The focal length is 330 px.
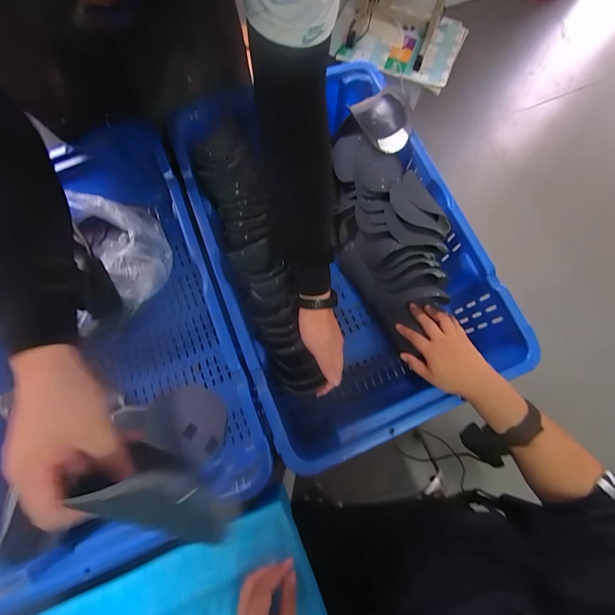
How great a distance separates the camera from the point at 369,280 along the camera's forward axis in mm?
627

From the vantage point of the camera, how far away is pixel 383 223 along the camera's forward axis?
580 mm

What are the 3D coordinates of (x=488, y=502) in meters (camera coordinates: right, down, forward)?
(0.395, 0.423, 0.708)

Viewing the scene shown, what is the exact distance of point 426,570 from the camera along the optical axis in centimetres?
58.5

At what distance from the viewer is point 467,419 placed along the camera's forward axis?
1.09 metres

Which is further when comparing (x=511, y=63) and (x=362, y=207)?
(x=511, y=63)

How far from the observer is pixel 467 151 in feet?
5.98

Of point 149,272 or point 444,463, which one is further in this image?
point 444,463

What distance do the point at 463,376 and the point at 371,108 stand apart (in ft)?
1.74

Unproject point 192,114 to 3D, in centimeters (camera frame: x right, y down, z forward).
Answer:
(-21.7, -36.9, 62.1)

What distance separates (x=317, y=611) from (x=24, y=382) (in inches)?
17.40

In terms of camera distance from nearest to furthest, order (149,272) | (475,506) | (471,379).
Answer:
(471,379) < (149,272) < (475,506)

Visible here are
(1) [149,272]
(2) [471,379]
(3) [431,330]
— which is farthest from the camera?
(1) [149,272]

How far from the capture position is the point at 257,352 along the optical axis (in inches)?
20.30

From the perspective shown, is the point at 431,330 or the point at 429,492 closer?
the point at 431,330

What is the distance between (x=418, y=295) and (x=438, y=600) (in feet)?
1.64

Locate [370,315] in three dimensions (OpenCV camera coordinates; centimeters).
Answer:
(13.2, 1.6, 67.6)

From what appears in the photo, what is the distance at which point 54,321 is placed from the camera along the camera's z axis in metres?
0.33

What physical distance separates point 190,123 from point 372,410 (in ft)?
2.15

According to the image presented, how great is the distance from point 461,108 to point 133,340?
217.8cm

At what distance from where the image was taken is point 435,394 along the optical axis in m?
0.48

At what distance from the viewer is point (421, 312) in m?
0.53

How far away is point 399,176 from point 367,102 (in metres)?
0.19
